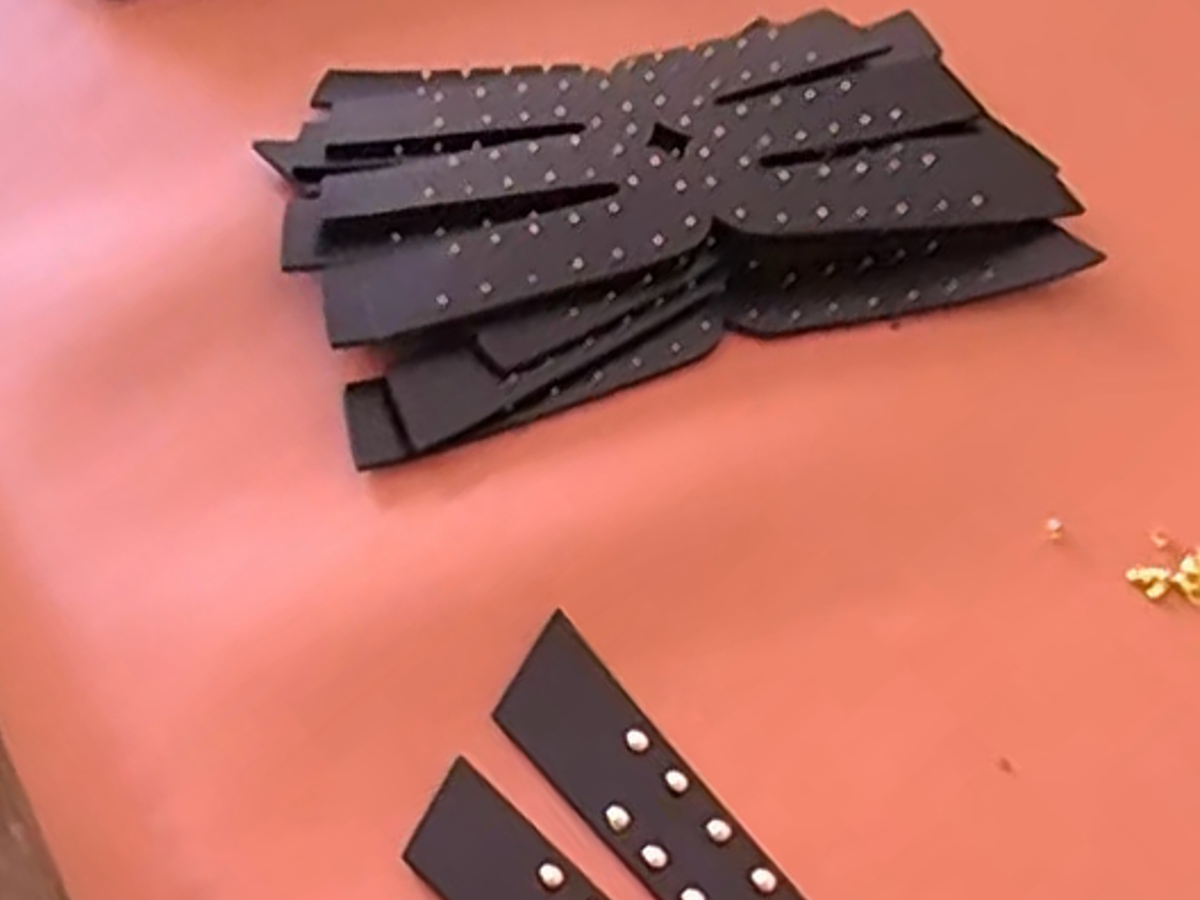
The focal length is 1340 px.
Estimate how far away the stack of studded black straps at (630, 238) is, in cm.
38.6
